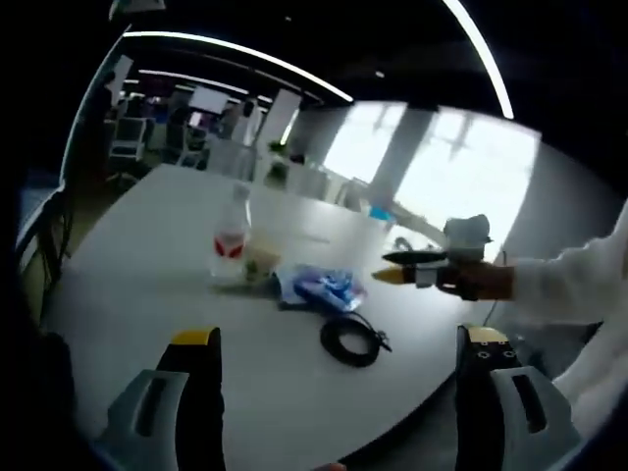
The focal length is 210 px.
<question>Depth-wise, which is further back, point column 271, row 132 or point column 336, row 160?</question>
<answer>point column 271, row 132</answer>
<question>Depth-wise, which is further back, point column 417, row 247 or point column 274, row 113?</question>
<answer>point column 274, row 113</answer>
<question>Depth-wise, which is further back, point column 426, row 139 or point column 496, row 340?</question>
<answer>point column 426, row 139</answer>
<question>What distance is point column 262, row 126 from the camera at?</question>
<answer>4.68 m</answer>
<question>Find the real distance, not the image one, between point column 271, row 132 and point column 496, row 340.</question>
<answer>5.87 m</answer>
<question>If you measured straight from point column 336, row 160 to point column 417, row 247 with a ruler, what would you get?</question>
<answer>3.38 m</answer>
